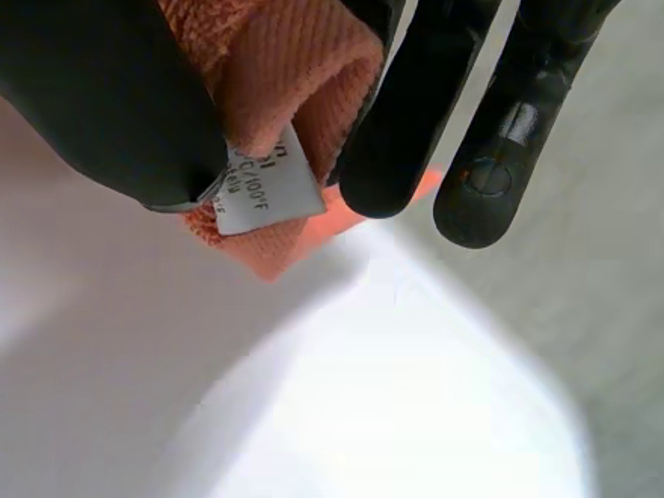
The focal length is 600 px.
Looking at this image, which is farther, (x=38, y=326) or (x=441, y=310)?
(x=441, y=310)

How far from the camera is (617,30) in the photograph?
525mm

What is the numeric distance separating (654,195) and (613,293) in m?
0.103

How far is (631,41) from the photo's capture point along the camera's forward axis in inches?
20.69

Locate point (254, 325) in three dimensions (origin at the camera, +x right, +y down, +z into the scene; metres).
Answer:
(-0.050, 0.049, 0.379)

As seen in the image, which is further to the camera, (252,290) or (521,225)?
(521,225)

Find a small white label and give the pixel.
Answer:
[264, 192]

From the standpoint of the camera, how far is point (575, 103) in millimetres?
552

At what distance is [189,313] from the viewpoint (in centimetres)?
34.3

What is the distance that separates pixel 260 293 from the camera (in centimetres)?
41.0

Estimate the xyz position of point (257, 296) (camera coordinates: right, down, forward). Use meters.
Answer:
(-0.051, 0.032, 0.404)

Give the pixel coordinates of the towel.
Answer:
(267,38)

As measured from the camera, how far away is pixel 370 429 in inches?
15.43

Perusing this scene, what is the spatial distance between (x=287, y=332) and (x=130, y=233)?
0.123 metres

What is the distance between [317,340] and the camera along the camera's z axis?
0.420m

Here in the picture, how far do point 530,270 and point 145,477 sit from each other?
465mm

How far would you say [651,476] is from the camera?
2.144 feet

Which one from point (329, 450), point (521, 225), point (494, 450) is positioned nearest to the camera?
point (329, 450)

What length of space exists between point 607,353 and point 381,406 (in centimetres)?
31.8
